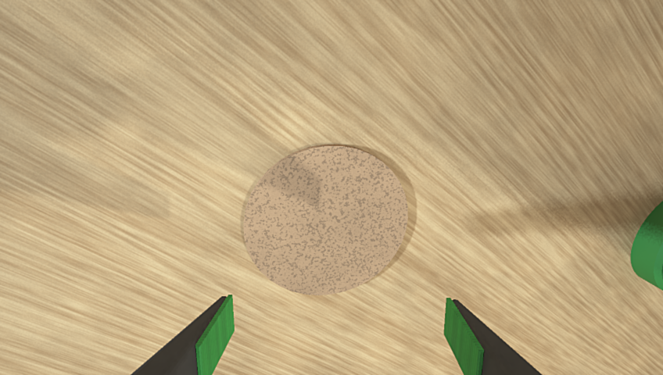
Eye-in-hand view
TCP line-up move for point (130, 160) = left 4 inches and up 2 inches
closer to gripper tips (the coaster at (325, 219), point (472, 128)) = the coaster
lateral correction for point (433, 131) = right 2 inches
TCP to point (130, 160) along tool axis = 2 inches
